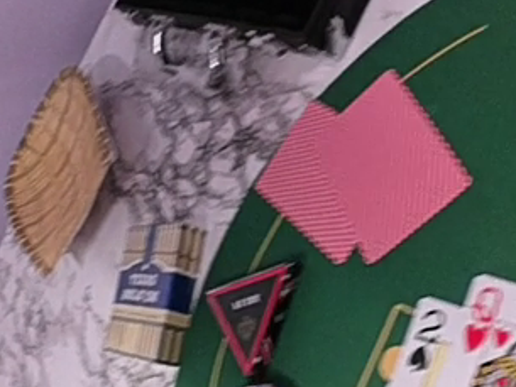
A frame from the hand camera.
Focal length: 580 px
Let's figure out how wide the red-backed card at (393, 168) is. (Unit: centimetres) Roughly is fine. The red-backed card at (393, 168): about 6 centimetres.
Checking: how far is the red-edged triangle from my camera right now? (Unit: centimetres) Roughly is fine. 31 centimetres.
